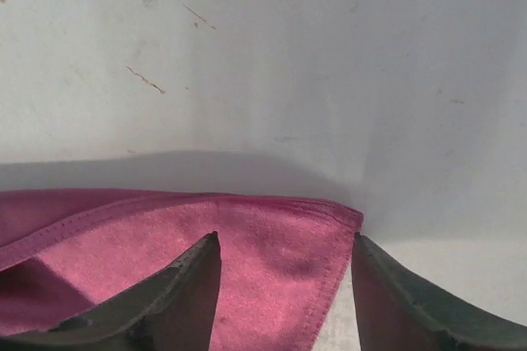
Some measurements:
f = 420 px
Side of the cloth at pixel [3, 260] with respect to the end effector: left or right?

left

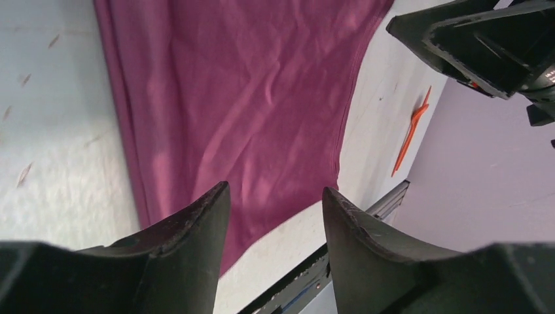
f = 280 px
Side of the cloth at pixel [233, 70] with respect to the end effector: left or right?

left

